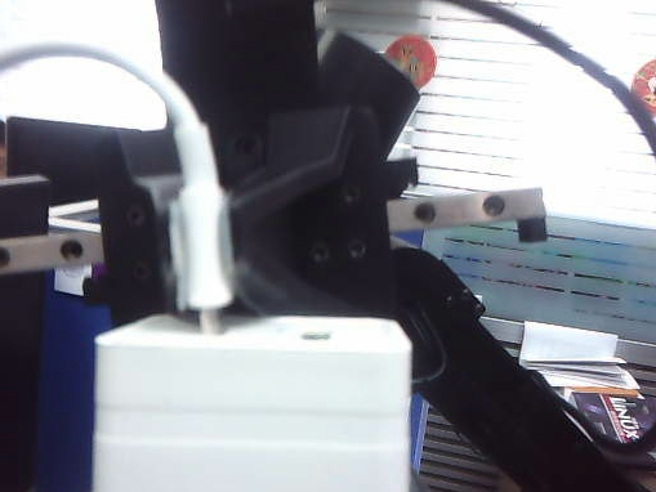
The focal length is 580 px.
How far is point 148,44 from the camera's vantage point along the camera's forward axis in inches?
63.36

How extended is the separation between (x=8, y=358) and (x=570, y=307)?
1332 mm

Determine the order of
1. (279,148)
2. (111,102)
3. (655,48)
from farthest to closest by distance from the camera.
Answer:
(111,102), (655,48), (279,148)

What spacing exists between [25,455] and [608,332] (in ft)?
4.479

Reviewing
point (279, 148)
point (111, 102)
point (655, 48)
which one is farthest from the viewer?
point (111, 102)

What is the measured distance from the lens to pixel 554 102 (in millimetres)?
1451

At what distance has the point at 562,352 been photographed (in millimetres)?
1554

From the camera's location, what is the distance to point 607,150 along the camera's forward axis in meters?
1.444

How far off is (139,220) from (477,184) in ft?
4.674

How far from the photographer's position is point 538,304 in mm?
1549

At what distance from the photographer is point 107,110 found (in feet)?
5.420

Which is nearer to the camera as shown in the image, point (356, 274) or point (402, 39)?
point (356, 274)

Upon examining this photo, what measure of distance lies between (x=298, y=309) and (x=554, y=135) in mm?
1472

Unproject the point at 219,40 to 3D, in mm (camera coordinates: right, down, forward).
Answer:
(-33, -63, 177)

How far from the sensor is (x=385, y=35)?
4.958 ft

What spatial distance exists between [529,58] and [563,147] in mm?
235

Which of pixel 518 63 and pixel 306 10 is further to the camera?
pixel 518 63

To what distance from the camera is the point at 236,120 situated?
0.604 ft

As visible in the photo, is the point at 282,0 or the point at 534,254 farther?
the point at 534,254

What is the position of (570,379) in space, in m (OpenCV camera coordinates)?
(0.620, 0.342, 1.522)

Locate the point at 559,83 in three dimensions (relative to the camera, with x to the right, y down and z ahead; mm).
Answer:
(567, -399, 1444)

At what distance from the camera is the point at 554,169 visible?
1472mm

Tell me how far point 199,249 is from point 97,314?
84.2 cm
